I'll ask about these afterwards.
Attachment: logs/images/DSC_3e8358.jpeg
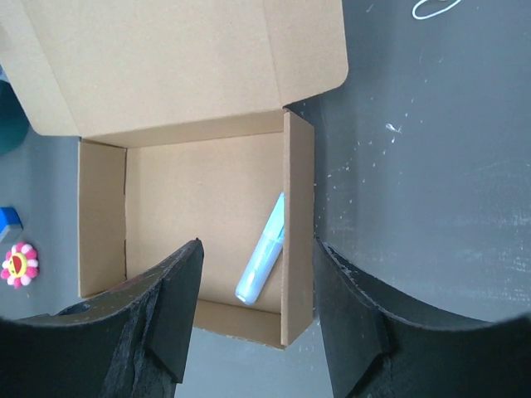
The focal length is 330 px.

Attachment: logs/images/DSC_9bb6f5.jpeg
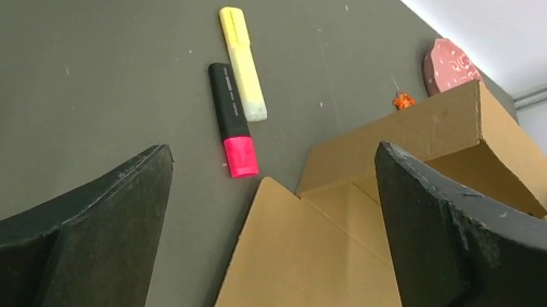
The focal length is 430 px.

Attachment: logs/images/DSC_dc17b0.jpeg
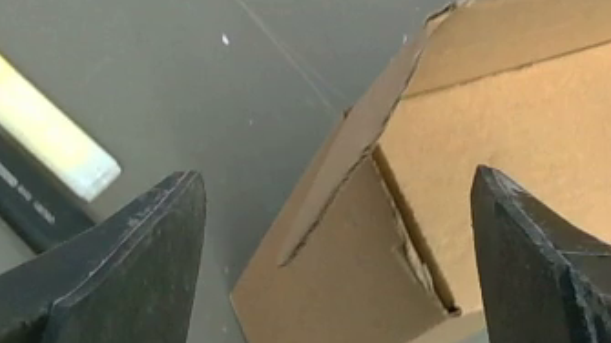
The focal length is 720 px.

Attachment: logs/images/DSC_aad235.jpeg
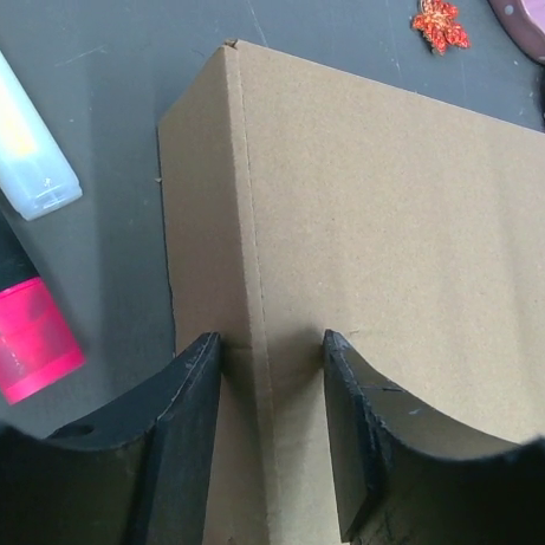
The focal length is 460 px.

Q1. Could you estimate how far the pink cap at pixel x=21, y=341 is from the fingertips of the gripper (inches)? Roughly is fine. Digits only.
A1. 3

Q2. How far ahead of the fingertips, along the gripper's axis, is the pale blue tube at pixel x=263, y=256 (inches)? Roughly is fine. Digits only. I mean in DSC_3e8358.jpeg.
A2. 3

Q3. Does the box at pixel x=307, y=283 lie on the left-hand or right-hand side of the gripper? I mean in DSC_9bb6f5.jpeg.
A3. right

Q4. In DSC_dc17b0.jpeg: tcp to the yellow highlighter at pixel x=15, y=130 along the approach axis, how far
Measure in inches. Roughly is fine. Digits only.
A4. 5

